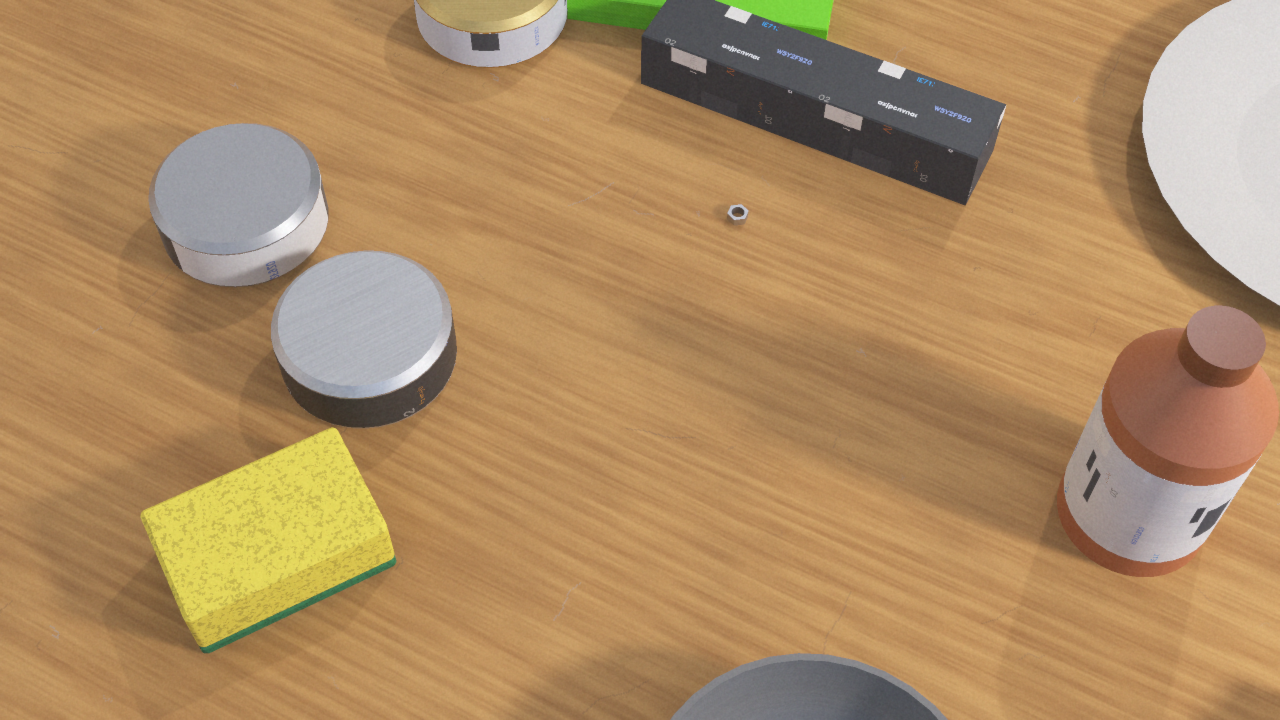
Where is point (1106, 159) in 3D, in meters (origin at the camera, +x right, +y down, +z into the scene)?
(0.249, -0.107, 0.851)

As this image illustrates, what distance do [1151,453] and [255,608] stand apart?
37.8cm

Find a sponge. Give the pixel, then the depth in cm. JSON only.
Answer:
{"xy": [269, 539], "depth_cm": 68.3}

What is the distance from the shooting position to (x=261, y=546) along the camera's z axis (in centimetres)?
68.1

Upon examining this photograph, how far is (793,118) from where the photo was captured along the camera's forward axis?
84.2cm

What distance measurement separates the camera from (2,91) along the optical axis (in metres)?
0.875

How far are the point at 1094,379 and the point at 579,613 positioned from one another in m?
0.276

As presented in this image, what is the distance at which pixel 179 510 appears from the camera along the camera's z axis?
27.20 inches

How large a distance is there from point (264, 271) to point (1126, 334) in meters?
0.428

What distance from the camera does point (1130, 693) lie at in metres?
0.684

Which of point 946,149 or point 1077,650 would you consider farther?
point 946,149

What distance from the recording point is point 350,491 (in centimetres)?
69.6

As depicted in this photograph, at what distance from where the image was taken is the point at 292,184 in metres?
0.794

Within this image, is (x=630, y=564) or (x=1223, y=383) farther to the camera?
(x=630, y=564)

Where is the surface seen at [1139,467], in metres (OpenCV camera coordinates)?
(0.204, 0.044, 0.650)

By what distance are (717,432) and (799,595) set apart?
91 millimetres

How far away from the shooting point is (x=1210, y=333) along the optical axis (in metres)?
0.618

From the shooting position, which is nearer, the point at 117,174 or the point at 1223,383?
the point at 1223,383
